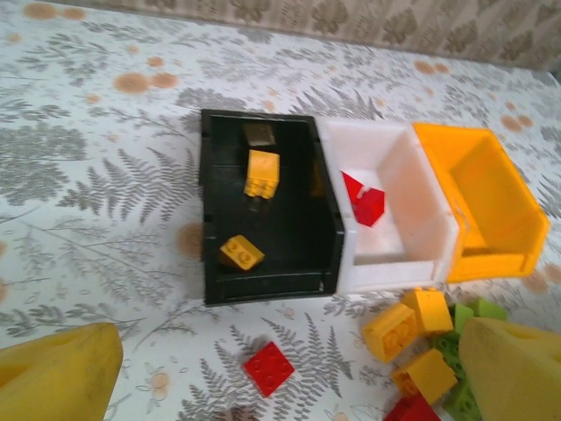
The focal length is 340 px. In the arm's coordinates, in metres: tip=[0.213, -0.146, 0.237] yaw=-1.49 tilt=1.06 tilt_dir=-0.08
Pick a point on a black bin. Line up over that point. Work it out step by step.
Black bin: pixel (210, 219)
Where the gripper would land: (217, 401)
Offset right in the picture ≈ -0.023 m
Offset up in the picture ≈ 0.122 m
Picture right, in the arm's axes = (cos(yaw), sin(yaw)) = (cos(-1.49), sin(-1.49)) = (0.081, -0.997)
Picture up, in the arm's axes = (-sin(yaw), cos(yaw)) = (0.997, 0.081)
Move = offset right × picture right + offset up × picture up = -0.023 × (0.081, -0.997) + 0.122 × (0.997, 0.081) = (0.120, 0.033) m
Goal = tip + move = (0.213, -0.146) + (0.120, 0.033) = (0.333, -0.113) m
Length of the move = √(0.120² + 0.033²) = 0.124 m
Lined up already (within 0.02 m)? 0.124 ≥ 0.02, so no
